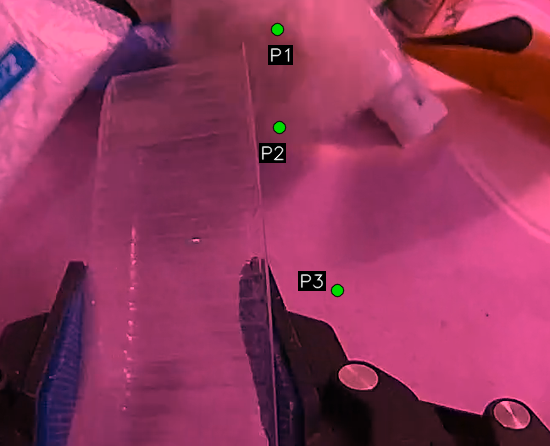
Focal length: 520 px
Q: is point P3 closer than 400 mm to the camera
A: yes
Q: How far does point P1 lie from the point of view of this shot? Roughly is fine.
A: 145 mm
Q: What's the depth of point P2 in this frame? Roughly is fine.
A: 165 mm
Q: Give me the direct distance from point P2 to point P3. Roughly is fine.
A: 57 mm
